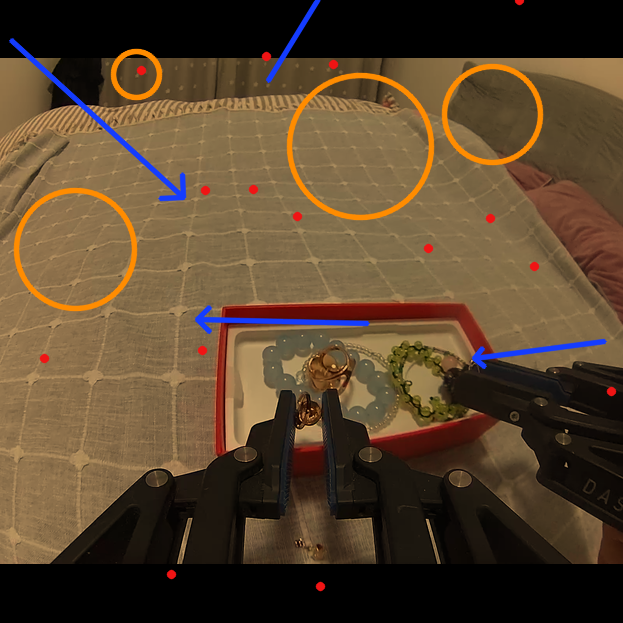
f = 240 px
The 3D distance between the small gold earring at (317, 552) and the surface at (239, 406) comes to 0.096 m.
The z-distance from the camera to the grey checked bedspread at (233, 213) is 0.371 m.
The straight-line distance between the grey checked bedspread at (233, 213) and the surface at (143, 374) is 0.269 m.
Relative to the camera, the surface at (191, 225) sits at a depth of 0.336 m.
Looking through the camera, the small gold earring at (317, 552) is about 0.118 m away.
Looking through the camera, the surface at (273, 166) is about 0.516 m away.
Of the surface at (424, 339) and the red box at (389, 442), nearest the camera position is the red box at (389, 442).
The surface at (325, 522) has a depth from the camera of 0.132 m.
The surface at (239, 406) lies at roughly 0.136 m from the camera.
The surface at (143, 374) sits 0.183 m from the camera.
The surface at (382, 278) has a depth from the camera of 0.302 m.
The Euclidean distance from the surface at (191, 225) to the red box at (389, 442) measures 0.342 m.
